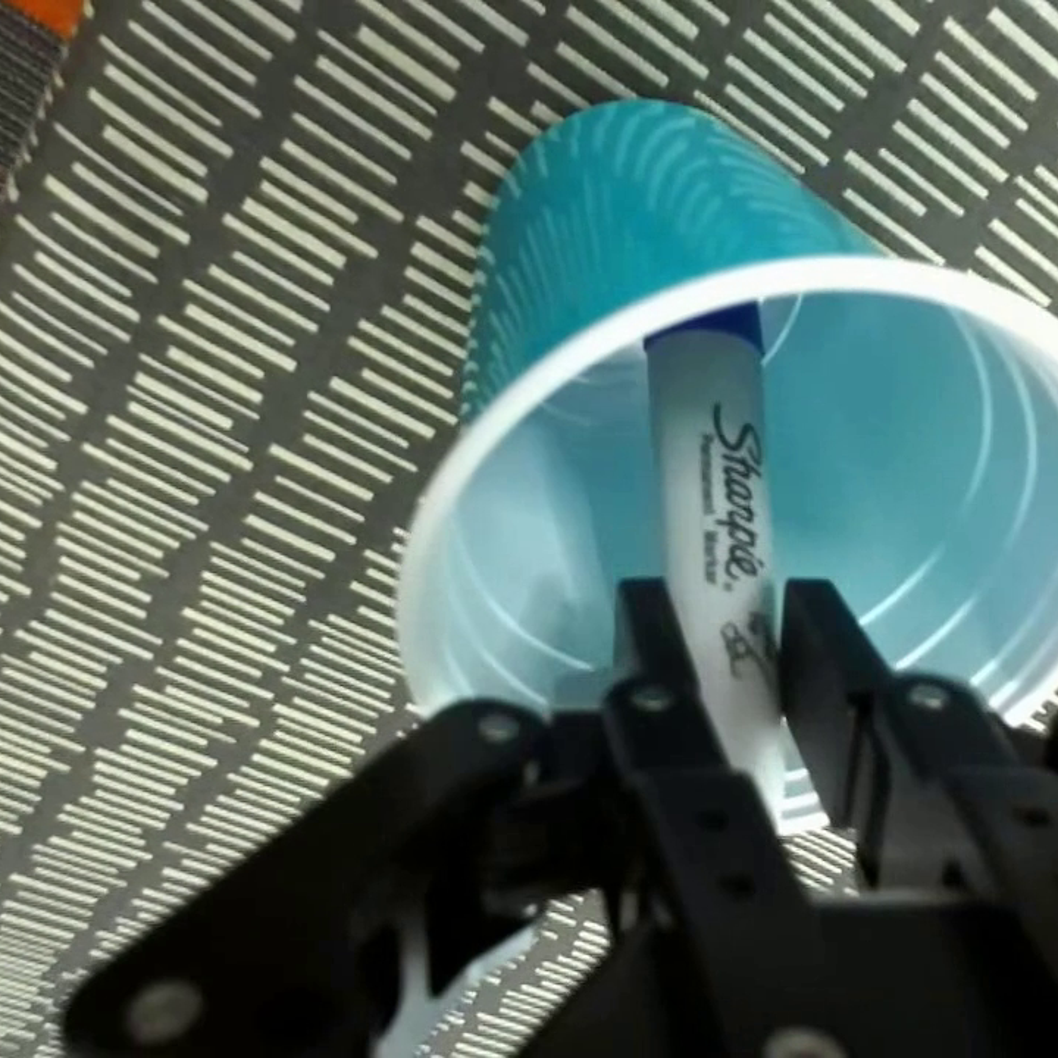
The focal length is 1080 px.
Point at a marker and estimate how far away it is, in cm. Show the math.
Pixel: (710, 456)
Edge pixels: (664, 572), (770, 564)
Apparent size = sqrt((770 - 664)**2 + (572 - 564)**2) = 106 px
Actual size ~ 1.6 cm
Depth = focal length * actual size / apparent size = 1080 * 1.6 / 106 = 16.3 cm
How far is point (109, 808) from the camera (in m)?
0.323
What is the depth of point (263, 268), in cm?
22.9
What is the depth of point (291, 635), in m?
0.290
